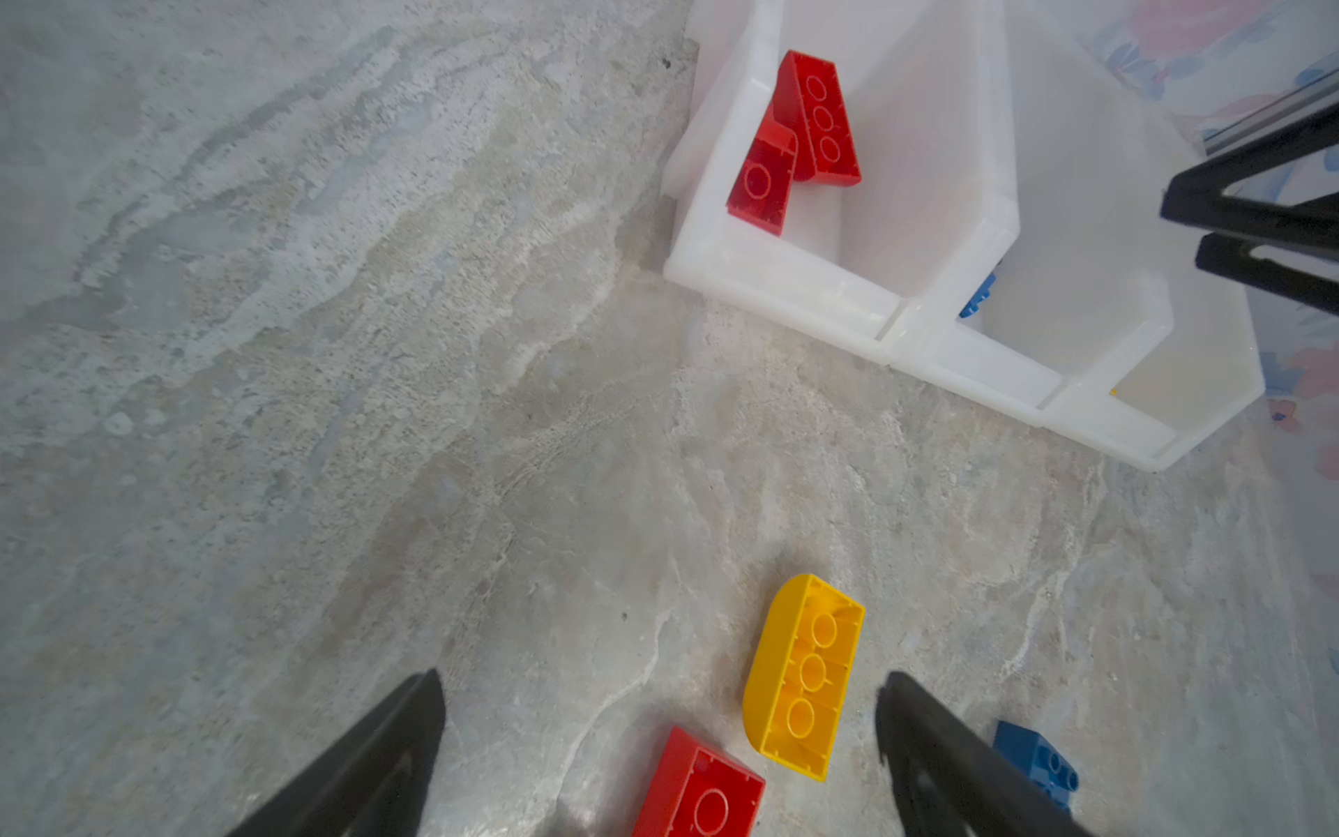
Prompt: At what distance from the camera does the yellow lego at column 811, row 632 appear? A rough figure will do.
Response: The camera is 7 in from the yellow lego at column 811, row 632.

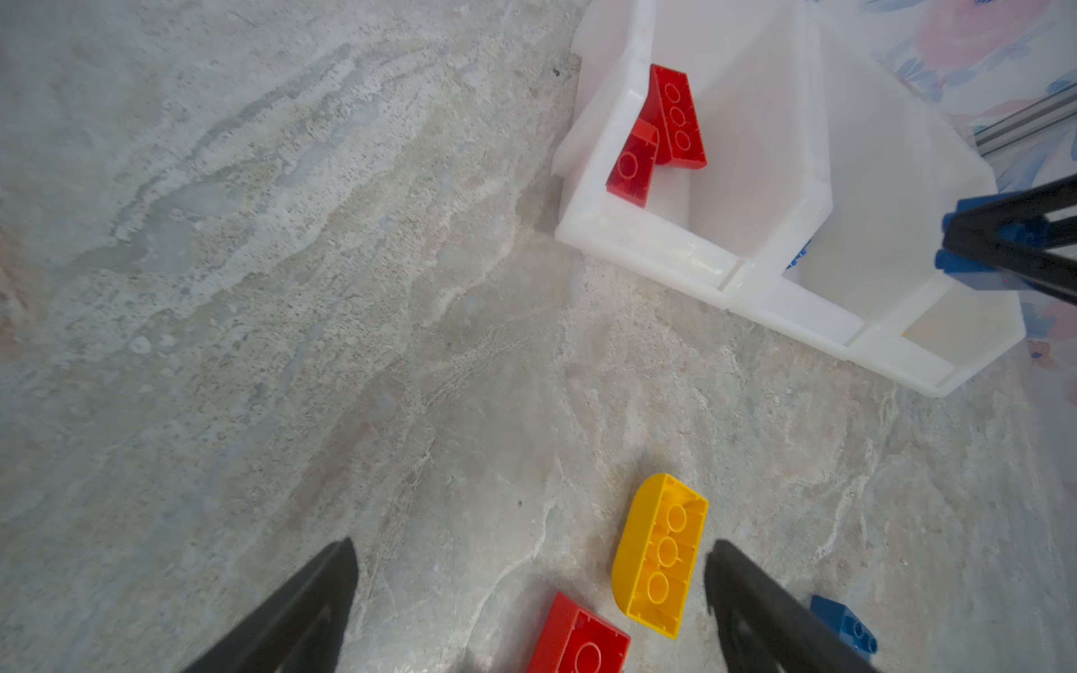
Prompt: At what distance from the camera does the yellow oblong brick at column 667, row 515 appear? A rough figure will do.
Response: The camera is 8 in from the yellow oblong brick at column 667, row 515.

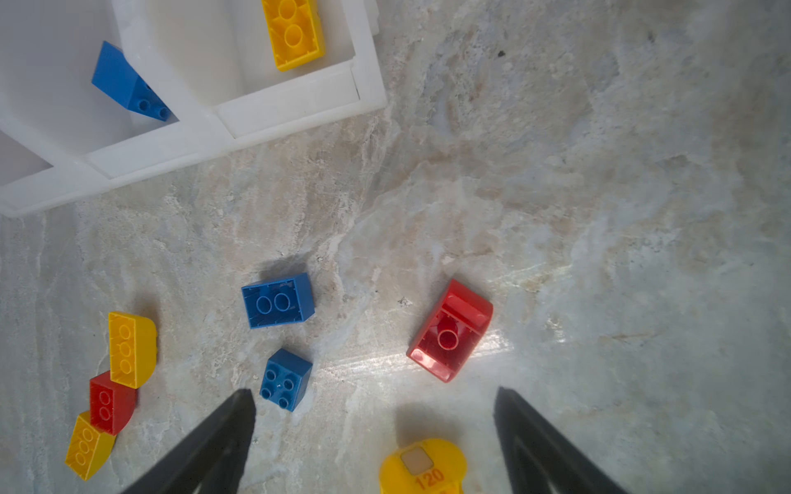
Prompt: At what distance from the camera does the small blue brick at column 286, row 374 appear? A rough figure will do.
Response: The camera is 9 in from the small blue brick at column 286, row 374.

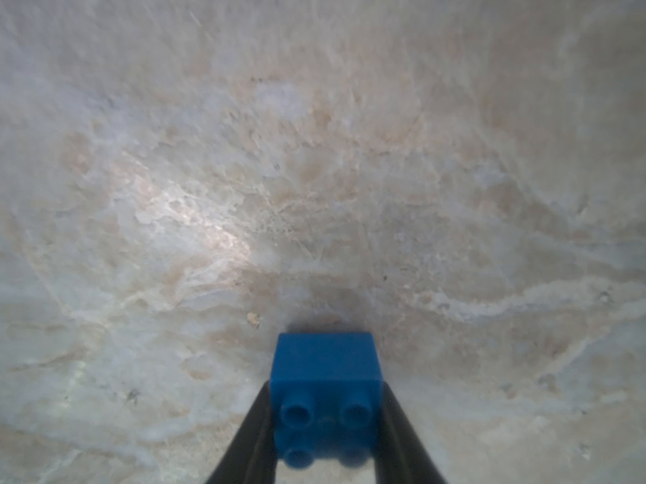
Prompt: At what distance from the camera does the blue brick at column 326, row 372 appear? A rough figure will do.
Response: The camera is 3 in from the blue brick at column 326, row 372.

